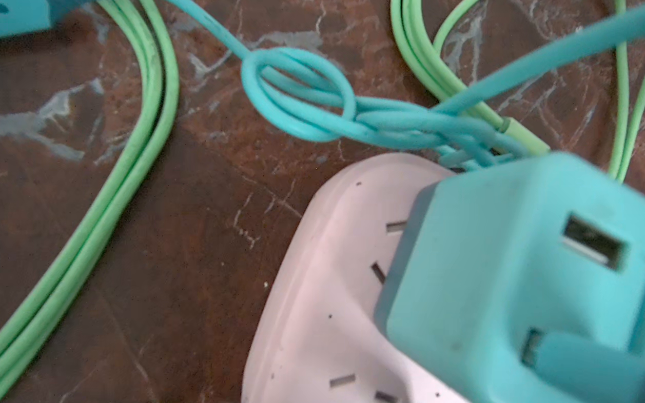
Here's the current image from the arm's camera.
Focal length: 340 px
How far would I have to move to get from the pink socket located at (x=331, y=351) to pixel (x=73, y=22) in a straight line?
11.6 centimetres
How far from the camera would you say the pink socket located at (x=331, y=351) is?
8.8 centimetres
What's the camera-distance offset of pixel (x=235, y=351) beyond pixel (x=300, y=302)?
2.3 centimetres
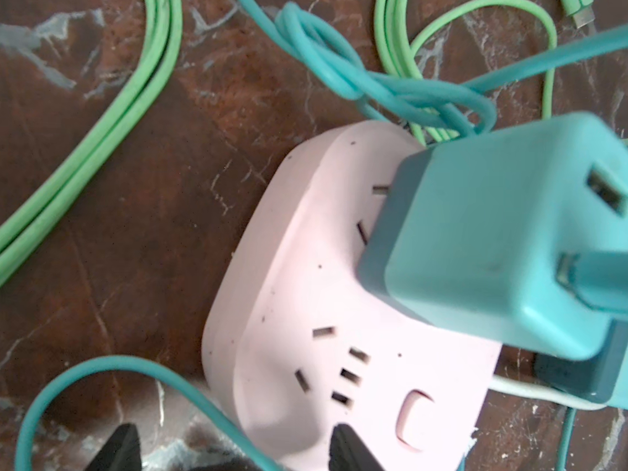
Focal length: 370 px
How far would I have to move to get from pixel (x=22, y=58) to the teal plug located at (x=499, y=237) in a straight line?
11.9 centimetres
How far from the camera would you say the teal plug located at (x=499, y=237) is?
7.9 centimetres
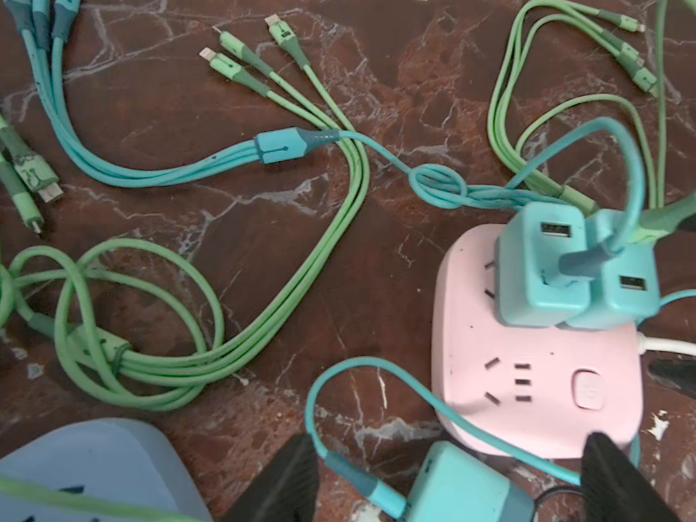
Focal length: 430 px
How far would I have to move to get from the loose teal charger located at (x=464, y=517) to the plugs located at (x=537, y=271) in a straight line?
9.7 centimetres
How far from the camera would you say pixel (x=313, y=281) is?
22.5 centimetres
